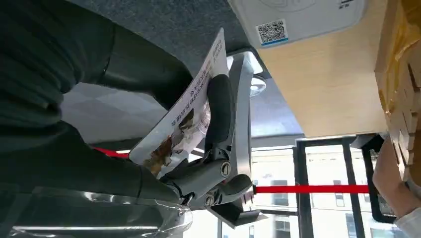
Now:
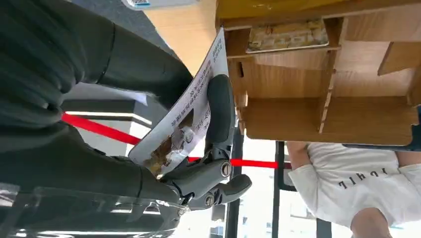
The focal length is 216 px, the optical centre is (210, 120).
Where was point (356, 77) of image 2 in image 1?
out of view
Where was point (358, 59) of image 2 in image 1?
out of view
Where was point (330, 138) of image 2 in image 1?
out of view
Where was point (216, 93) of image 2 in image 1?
moved
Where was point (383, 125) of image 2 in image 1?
out of view
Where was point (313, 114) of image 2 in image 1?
out of view
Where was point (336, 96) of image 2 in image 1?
out of view
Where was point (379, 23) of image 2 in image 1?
out of view
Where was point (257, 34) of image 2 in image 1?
out of view
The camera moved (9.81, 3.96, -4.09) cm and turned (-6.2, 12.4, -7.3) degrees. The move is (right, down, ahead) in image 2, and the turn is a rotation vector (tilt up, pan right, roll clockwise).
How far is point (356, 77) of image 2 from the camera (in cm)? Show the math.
Same point in image 1: out of view, so can't triangulate
Estimated depth ≈ 24.8 cm
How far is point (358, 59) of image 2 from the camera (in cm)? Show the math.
Same point in image 1: out of view, so can't triangulate
Estimated depth ≈ 21.7 cm
